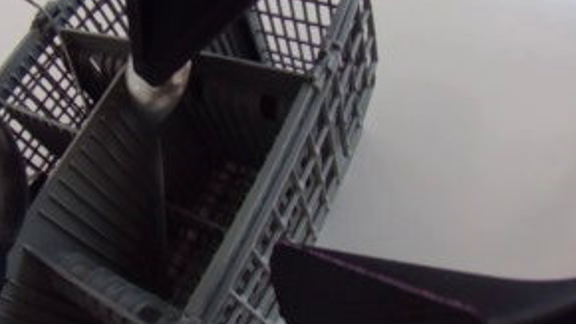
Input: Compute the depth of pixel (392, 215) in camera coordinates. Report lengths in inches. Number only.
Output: 9.8
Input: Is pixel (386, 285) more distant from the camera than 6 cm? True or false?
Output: True.
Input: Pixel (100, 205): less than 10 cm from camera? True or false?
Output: False.
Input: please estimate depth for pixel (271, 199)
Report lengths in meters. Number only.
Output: 0.140
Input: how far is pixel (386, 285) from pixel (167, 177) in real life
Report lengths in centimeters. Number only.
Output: 16.3
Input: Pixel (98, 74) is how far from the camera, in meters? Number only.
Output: 0.208
